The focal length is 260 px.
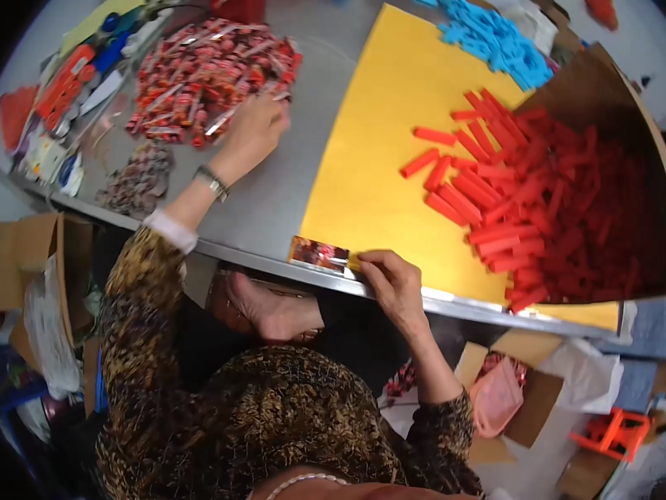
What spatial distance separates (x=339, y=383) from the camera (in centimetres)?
34.2

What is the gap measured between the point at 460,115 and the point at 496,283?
13.61 inches

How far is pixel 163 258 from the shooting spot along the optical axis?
23.7cm

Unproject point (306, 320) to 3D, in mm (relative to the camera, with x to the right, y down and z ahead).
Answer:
(-52, 136, 484)

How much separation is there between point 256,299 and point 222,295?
10.4 cm

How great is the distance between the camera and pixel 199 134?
0.359 meters

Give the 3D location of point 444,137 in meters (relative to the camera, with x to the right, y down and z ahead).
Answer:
(0.207, -0.213, 0.417)

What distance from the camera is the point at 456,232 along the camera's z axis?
1.325ft

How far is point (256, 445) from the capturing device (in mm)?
183

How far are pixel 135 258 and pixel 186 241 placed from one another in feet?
0.223

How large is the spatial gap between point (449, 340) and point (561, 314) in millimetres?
379

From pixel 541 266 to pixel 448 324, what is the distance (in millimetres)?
379

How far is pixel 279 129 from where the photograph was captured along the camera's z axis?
318 millimetres

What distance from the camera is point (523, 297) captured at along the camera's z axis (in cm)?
37.8

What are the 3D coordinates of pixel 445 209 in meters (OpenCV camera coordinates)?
(0.183, -0.068, 0.389)

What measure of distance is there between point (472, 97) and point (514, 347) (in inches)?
30.73

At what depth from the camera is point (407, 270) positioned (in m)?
0.305

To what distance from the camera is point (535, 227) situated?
0.358 m
